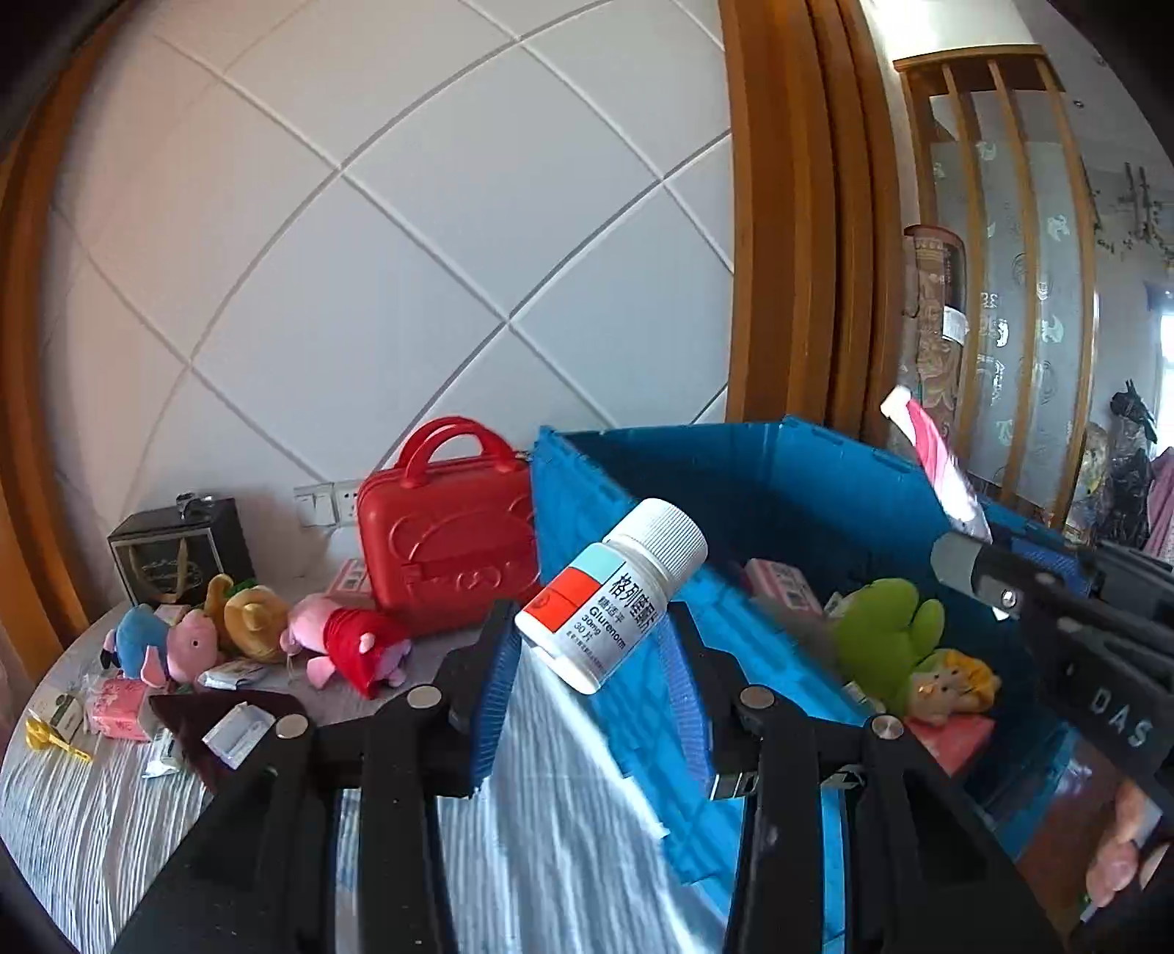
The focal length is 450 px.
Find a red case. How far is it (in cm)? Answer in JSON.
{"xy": [448, 536], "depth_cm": 56.3}
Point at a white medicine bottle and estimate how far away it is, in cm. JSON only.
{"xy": [613, 595], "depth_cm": 11.0}
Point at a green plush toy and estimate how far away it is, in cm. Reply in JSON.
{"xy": [881, 632], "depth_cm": 36.0}
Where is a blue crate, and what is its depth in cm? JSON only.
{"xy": [771, 470], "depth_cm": 65.9}
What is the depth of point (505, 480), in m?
0.58
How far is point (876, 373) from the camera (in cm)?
86.4
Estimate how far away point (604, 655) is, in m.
0.11
